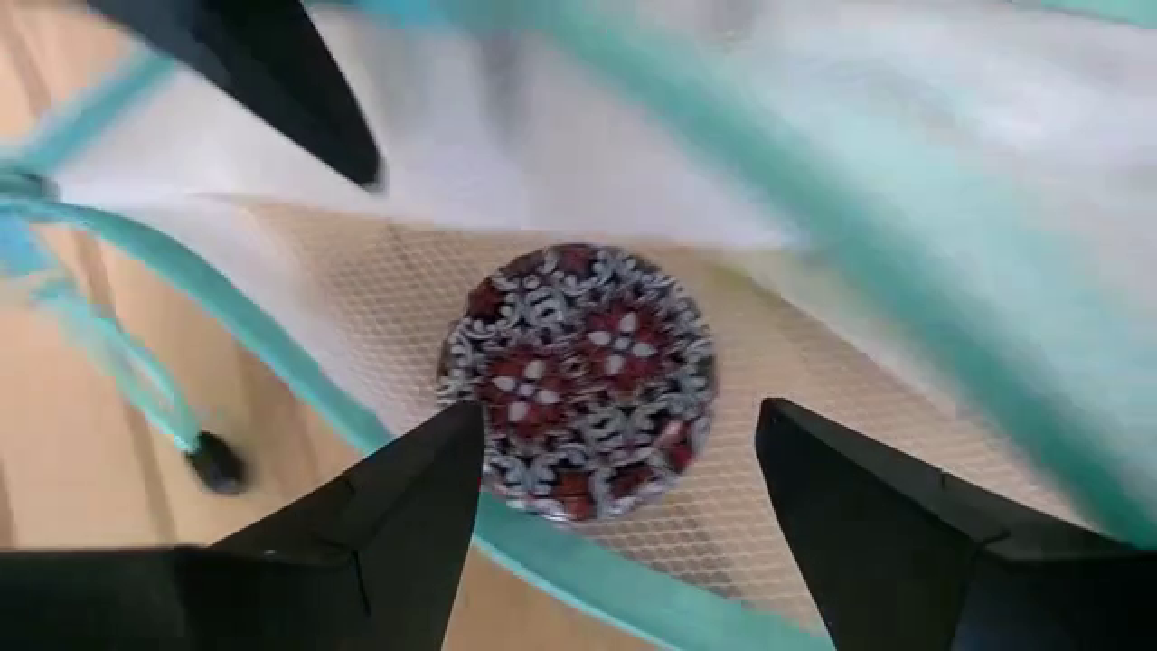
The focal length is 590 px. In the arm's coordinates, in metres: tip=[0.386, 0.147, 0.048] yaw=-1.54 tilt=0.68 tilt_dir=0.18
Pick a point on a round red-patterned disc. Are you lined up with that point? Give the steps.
Round red-patterned disc: at (577, 378)
Spot straight below the gripper: (636, 435)
Gap right in the picture ~ -0.013 m
Gap up in the picture ~ 0.012 m
Picture right, in the arm's axes = (cos(yaw), sin(yaw)) = (cos(-1.54), sin(-1.54)) = (0.031, -1.000)
Picture up, in the arm's axes = (-sin(yaw), cos(yaw)) = (1.000, 0.031)
Move = gap right * picture right + gap up * picture up = -0.013 * (0.031, -1.000) + 0.012 * (1.000, 0.031) = (0.012, 0.013) m
Target = tip + move = (0.386, 0.147) + (0.012, 0.013) = (0.398, 0.160) m
Length of the move = sqrt(0.012**2 + 0.013**2) = 0.018 m
Lined up (within 0.02 m)? 0.018 < 0.02, so yes
